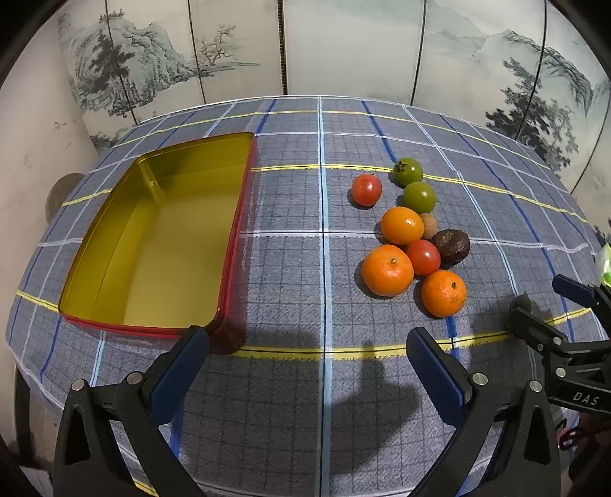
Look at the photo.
[request] Depth of the surface at column 287, row 182 from the viewer (cm)? Round it.
[reply] 26 cm
[request] Of the surface at column 346, row 136 and the surface at column 307, row 104, which has the smaller depth?
[reply] The surface at column 346, row 136
[request] Next: the surface at column 150, row 302 or the surface at column 188, row 190, which is closer to the camera?
[reply] The surface at column 150, row 302
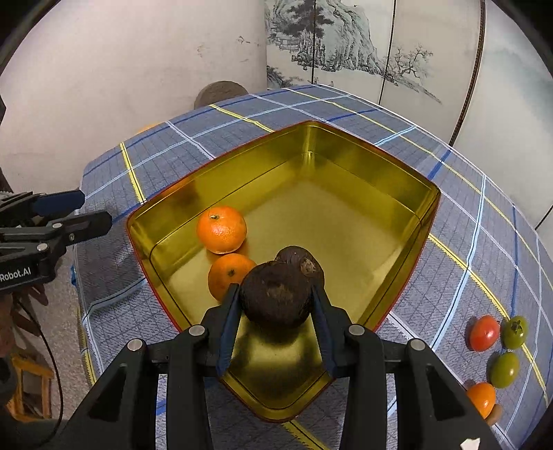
[request] Depth of the surface at column 232, row 63 from the viewer (cm)? Round it.
[reply] 120 cm
[request] Of the surface at column 161, row 135 and the surface at column 189, row 313, which has the smaller depth?
[reply] The surface at column 189, row 313
[request] Next: the surface at column 386, row 125 or the surface at column 172, row 173, which is closer to the camera?
[reply] The surface at column 172, row 173
